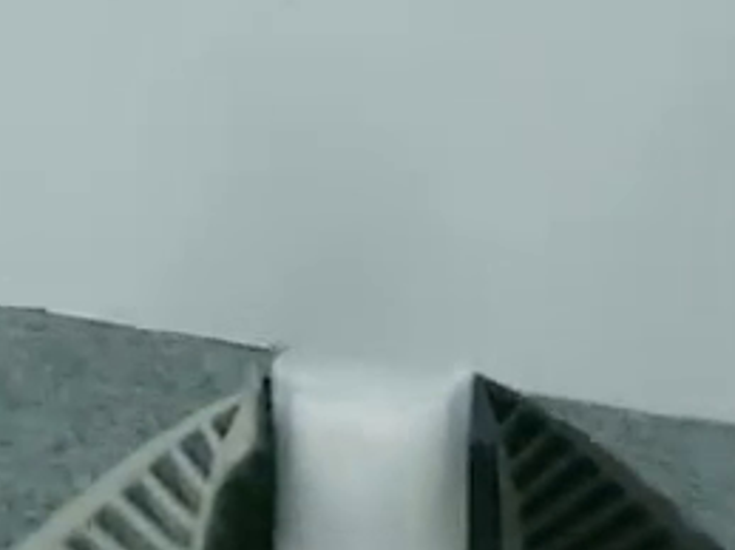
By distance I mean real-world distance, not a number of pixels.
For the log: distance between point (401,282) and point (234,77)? approximately 11.1 centimetres
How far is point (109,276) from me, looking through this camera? approximately 49.1 centimetres
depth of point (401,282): approximately 50.6 centimetres
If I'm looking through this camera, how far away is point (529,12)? approximately 44.3 centimetres
